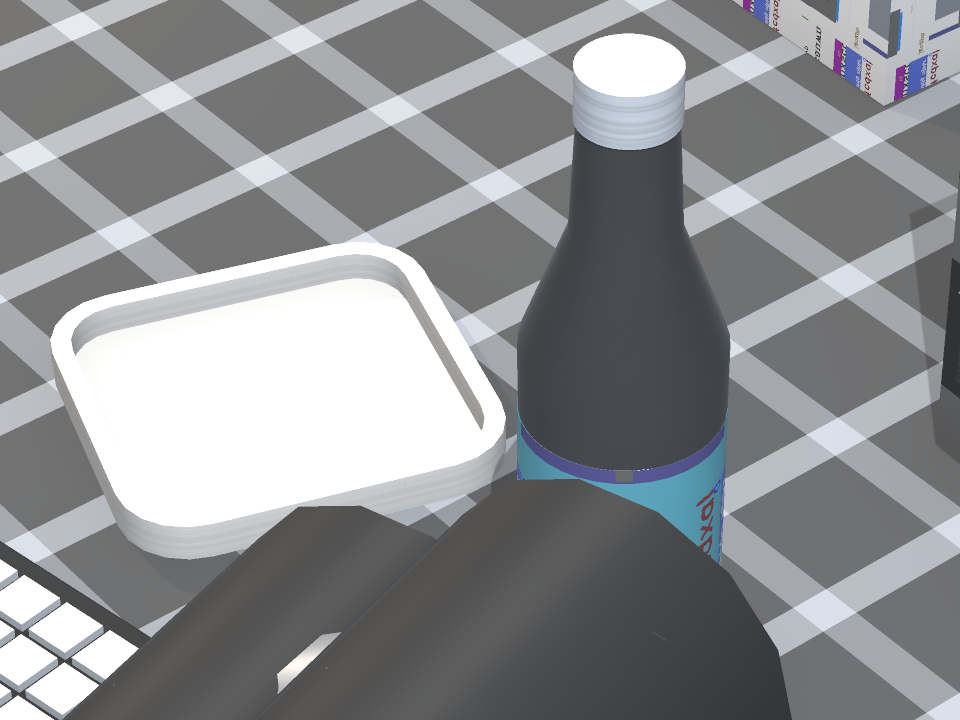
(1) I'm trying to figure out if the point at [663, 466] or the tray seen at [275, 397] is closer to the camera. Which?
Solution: point at [663, 466]
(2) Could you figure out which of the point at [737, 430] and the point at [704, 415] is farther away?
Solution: point at [737, 430]
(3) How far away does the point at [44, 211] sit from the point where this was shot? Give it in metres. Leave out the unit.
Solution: 1.35
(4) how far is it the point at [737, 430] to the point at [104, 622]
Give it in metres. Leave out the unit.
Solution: 0.23
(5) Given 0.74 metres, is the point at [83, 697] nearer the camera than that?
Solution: no
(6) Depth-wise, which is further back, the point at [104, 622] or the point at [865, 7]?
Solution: point at [865, 7]
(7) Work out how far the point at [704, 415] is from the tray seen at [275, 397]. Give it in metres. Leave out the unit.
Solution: 0.24
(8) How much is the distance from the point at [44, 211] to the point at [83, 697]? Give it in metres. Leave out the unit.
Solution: 0.27
